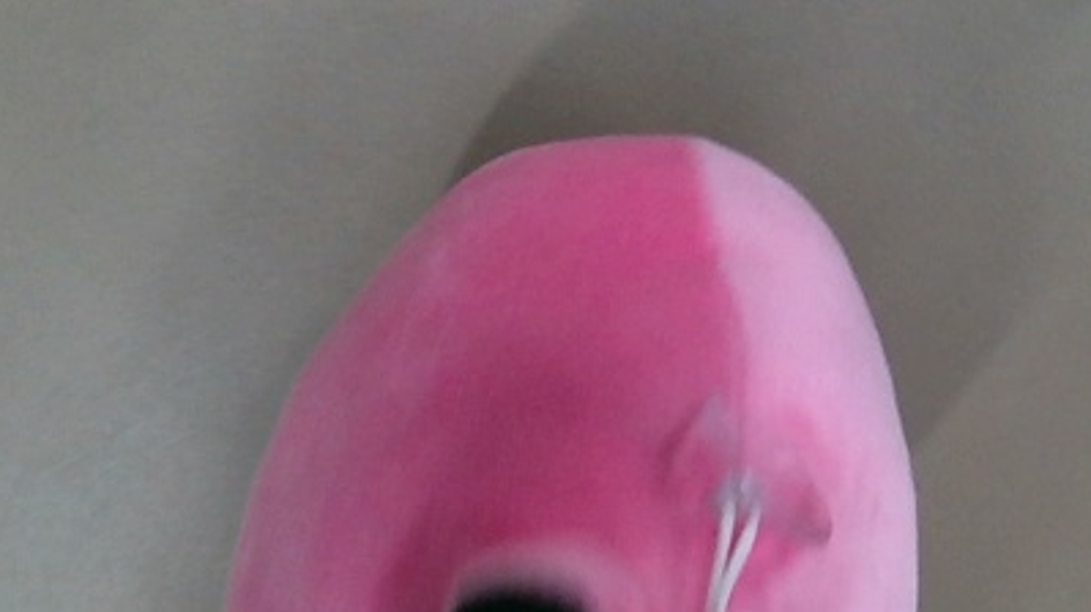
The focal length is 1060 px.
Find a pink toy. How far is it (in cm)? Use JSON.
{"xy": [583, 484], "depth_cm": 17.1}
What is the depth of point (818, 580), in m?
0.189
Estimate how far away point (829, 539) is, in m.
0.191
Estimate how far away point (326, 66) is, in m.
0.257
